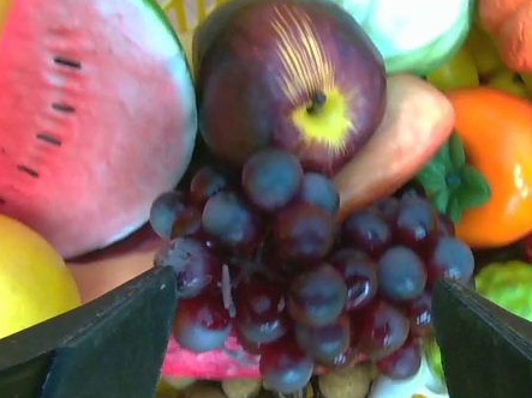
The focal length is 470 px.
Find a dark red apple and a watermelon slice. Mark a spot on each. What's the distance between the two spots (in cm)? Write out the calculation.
Dark red apple: pixel (290, 72), depth ≈ 15.5 cm
Watermelon slice: pixel (78, 131), depth ≈ 16.3 cm
Difference in the image plane ≈ 7.6 cm
Depth difference = 16.3 - 15.5 = 0.8 cm
Total distance = √(difference in the image plane² + depth difference²) = √(7.6² + 0.8²) = 7.6 cm
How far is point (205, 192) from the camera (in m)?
0.17
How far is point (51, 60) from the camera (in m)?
0.14
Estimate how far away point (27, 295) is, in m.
0.15
